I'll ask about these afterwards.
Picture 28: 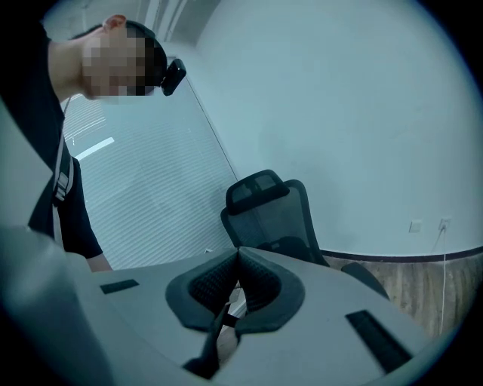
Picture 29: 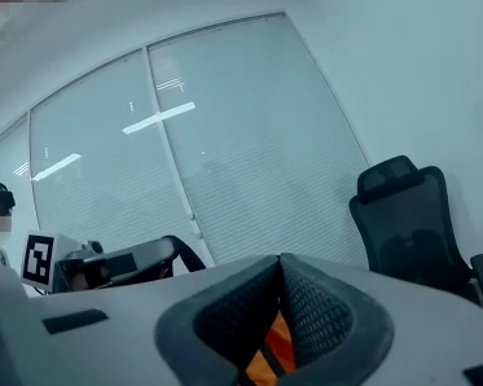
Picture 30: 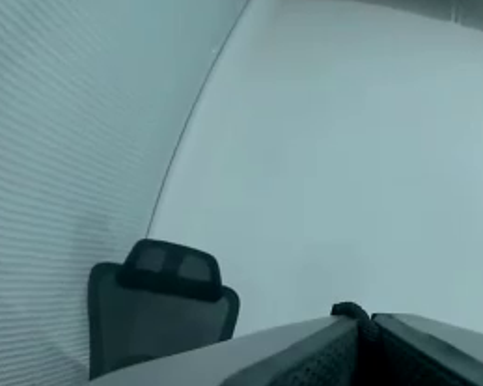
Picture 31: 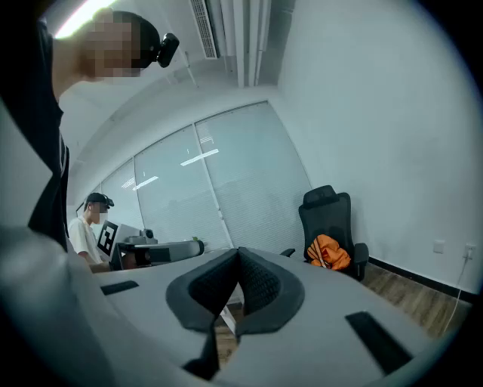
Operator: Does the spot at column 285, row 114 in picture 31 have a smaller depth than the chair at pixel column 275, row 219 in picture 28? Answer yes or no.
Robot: no
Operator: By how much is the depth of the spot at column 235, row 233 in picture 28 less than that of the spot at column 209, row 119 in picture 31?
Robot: 0.710 m
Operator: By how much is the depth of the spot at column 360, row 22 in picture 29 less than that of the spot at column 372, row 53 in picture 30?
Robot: 0.544 m
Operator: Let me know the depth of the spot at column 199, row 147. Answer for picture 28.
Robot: approx. 0.721 m
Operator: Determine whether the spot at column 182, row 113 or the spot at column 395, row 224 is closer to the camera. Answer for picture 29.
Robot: the spot at column 395, row 224
